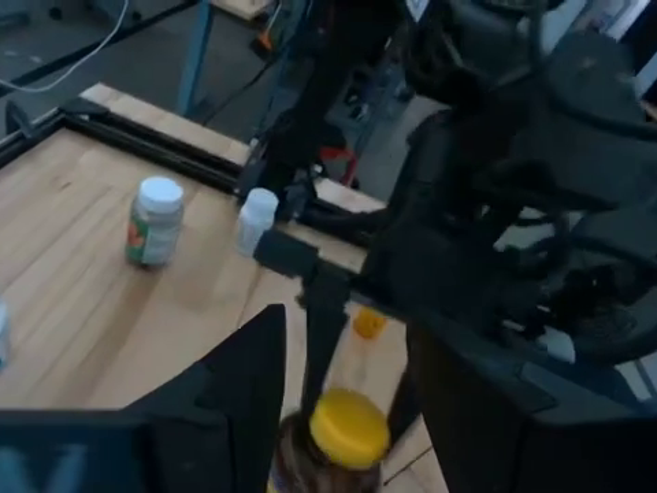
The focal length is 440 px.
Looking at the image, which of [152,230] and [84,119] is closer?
[152,230]

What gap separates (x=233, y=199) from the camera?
760 millimetres

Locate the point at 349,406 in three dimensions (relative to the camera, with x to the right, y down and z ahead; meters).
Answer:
(0.012, 0.094, 0.261)

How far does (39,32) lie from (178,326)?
3.02m

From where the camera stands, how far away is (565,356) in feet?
2.90

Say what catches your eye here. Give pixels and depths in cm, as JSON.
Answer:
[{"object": "amber bottle", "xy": [348, 432], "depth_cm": 25.0}]

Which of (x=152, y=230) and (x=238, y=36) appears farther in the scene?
(x=238, y=36)

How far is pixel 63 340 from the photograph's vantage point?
0.46 metres

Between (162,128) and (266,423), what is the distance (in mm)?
852

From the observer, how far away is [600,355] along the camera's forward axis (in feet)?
4.38

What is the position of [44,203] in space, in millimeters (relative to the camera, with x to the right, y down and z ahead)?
(-388, -59, 586)

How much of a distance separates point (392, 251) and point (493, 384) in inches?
7.39

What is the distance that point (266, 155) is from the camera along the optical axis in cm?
71.9

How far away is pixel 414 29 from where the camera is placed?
0.942 ft

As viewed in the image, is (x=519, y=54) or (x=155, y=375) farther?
(x=155, y=375)

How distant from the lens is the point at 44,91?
224.7 cm

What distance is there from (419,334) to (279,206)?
0.67 metres

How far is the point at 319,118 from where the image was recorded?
2.106 feet
